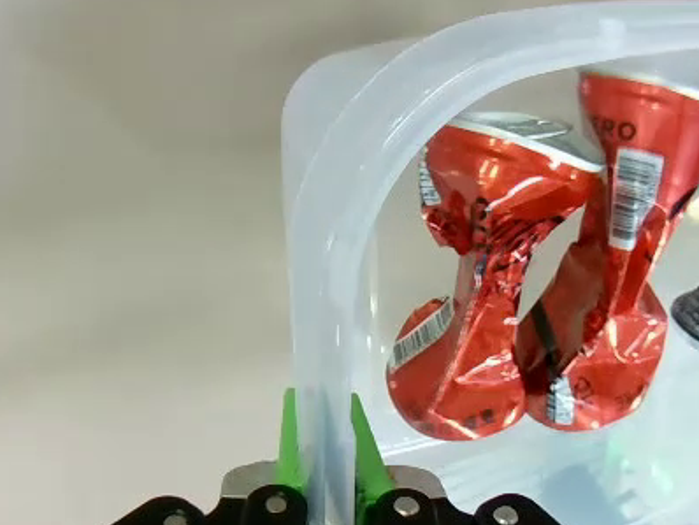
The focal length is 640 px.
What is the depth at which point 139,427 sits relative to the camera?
1.186 feet

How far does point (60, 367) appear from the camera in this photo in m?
0.328

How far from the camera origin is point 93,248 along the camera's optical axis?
1.009ft

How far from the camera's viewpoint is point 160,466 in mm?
378

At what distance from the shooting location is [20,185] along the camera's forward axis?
11.08 inches

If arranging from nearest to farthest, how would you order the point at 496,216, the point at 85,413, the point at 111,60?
1. the point at 496,216
2. the point at 111,60
3. the point at 85,413

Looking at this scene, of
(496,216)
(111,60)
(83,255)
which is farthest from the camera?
(83,255)

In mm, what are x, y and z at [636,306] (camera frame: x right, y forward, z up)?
(94, 194, -14)

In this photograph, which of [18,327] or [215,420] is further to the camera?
[215,420]

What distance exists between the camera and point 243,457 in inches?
15.60

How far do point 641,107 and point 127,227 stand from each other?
243 mm

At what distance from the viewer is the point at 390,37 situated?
0.312 m

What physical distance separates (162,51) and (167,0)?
0.025 metres

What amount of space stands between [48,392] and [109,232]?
0.106 m

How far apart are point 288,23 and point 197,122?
65 mm

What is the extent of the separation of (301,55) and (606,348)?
198 mm

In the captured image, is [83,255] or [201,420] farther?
[201,420]

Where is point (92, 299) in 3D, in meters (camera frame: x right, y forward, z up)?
(-0.136, 0.319, -0.019)

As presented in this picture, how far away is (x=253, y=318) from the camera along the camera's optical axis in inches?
13.98

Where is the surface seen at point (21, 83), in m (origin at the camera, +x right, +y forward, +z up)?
(-0.151, 0.262, 0.085)

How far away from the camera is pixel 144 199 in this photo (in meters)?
0.306

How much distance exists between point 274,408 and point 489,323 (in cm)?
21.8

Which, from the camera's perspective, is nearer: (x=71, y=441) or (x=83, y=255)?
(x=83, y=255)
